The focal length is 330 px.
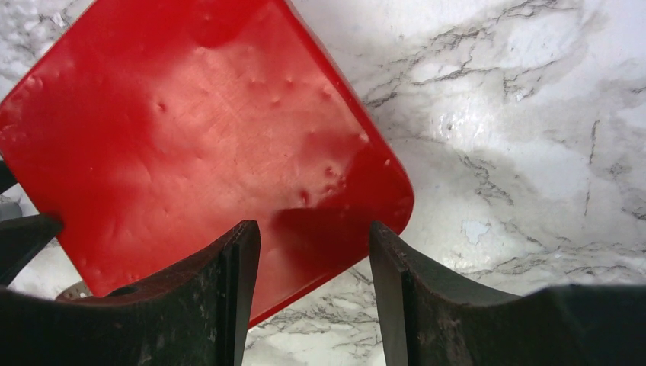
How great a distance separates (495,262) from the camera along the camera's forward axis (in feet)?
0.67

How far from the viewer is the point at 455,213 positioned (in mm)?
205

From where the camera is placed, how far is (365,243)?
0.15m

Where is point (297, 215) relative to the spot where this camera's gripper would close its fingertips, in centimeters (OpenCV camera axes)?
(-0.8, -0.4, 0.8)

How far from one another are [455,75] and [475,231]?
95mm

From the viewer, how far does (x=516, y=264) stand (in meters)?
0.20

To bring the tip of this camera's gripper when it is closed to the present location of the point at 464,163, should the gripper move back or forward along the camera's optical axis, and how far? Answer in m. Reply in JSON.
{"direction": "forward", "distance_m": 0.050}

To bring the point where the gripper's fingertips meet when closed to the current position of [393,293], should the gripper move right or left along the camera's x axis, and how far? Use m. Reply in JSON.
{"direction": "right", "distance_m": 0.024}

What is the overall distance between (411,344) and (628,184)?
7.31 inches

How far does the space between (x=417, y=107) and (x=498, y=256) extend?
0.341 feet

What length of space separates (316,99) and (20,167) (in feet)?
0.59

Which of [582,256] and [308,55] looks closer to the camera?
[308,55]

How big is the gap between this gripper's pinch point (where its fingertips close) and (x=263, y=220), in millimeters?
27

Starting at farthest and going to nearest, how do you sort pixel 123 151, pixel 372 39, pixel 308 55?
1. pixel 372 39
2. pixel 123 151
3. pixel 308 55

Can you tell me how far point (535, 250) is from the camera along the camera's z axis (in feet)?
0.65

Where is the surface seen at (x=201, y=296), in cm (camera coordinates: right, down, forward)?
(-3.0, 2.7, 8.0)

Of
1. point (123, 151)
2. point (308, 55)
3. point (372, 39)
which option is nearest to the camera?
point (308, 55)

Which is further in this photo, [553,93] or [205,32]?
[553,93]

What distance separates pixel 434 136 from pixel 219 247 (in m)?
0.15

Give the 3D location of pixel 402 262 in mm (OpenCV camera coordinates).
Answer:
(22, 22, 93)

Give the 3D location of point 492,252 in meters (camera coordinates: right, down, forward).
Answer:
(0.103, 0.041, 0.203)

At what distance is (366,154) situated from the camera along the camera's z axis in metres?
0.15

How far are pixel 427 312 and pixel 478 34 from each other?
17.9 centimetres

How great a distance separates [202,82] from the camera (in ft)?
0.52

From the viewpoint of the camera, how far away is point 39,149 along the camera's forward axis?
0.19m

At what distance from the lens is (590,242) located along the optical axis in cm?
18.9
